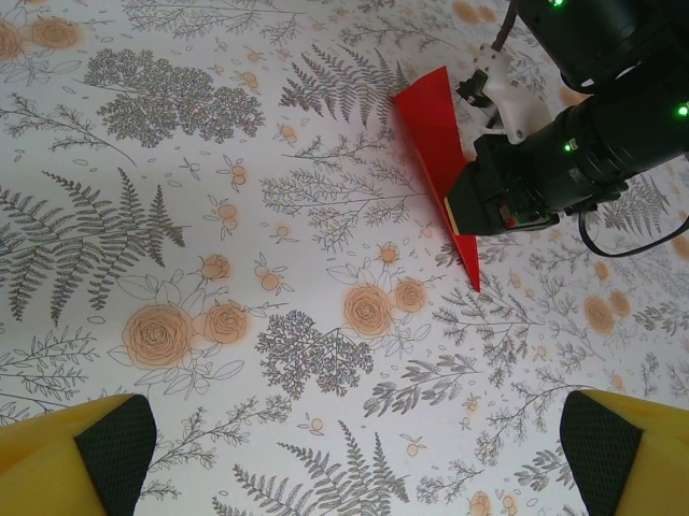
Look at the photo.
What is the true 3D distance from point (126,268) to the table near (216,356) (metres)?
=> Around 0.081 m.
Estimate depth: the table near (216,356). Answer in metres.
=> Around 0.269 m.
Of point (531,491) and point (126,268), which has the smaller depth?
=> Point (126,268).
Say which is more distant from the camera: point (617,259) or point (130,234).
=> Point (617,259).
